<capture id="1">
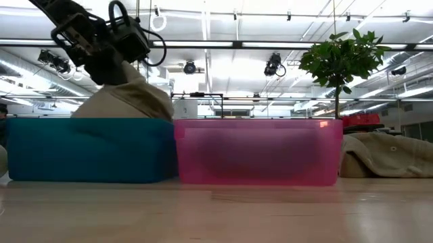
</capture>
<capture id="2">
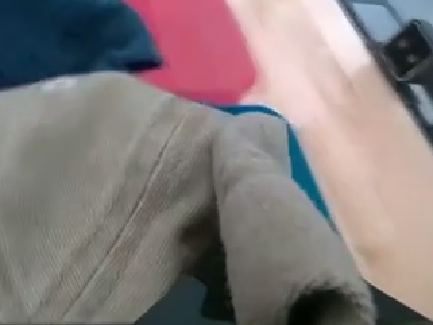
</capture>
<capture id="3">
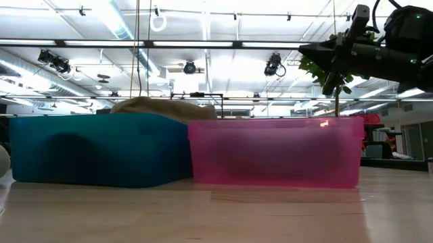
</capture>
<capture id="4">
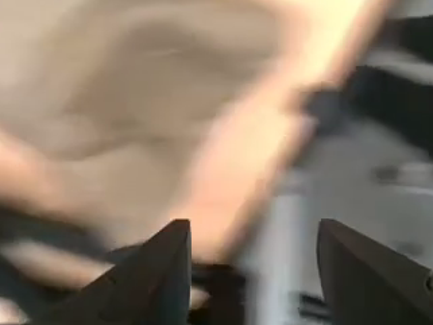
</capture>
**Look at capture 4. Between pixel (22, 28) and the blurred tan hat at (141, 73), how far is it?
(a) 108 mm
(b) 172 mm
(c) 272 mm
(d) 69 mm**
(d)

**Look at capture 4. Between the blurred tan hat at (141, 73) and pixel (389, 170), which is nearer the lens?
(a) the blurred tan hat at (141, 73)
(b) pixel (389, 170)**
(a)

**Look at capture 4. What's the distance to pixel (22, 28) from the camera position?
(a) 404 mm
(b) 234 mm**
(b)

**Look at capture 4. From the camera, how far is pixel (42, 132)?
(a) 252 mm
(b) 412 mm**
(a)

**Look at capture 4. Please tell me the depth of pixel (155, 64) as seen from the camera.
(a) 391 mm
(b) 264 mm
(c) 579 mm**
(b)

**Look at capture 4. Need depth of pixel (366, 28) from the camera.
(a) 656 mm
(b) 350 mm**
(b)

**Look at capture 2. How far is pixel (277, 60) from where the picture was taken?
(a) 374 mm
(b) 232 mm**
(a)

